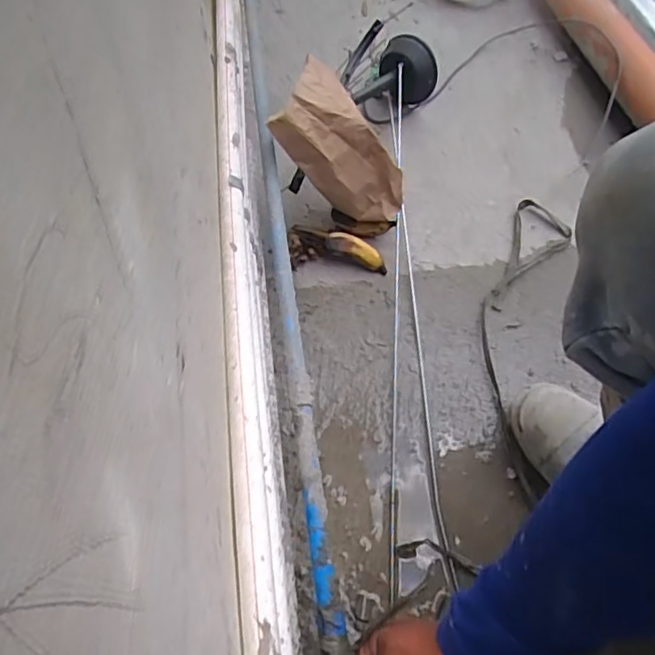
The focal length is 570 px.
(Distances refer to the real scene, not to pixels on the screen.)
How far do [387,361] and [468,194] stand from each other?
1.124 feet

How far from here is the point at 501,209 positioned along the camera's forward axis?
933mm

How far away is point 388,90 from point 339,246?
14.11 inches

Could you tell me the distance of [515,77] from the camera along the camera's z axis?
109.2cm

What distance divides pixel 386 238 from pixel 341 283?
11.1cm

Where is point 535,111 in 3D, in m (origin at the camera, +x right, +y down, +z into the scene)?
(0.386, -0.403, 1.056)

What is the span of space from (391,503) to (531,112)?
768 mm

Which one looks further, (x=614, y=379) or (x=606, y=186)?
(x=614, y=379)

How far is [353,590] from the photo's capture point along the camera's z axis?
2.168ft

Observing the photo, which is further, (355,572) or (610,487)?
(355,572)

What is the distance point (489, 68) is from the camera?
112.5 cm

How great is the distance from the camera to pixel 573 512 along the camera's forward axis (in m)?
0.38

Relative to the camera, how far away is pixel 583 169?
981mm

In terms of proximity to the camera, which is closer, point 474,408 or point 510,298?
point 474,408

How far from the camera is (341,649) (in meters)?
0.52

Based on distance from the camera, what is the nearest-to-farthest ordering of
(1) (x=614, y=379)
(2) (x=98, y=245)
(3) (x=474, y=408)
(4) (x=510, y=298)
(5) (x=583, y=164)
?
(2) (x=98, y=245)
(1) (x=614, y=379)
(3) (x=474, y=408)
(4) (x=510, y=298)
(5) (x=583, y=164)

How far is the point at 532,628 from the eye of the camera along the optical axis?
1.396 feet

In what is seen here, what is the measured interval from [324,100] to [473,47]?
1.985ft

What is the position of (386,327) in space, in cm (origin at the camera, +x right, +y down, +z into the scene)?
(8.4, -0.1, 82.0)

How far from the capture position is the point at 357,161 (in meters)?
0.78

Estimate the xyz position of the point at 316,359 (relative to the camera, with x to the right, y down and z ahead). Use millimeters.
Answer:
(-16, 44, 792)

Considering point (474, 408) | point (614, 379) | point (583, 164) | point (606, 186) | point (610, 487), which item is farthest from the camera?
point (583, 164)

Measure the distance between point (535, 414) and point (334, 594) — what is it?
12.21 inches
